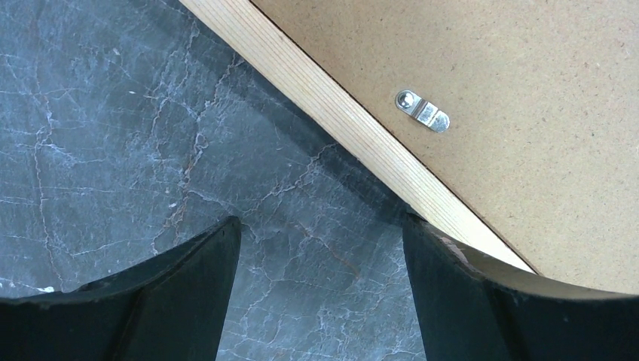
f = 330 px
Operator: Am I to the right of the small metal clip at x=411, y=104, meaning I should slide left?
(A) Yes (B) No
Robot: B
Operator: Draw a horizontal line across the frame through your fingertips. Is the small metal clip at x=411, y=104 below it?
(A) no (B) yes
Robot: A
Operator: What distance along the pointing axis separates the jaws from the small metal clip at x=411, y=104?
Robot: 17mm
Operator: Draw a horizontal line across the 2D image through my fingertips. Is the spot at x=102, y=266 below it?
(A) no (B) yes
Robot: B
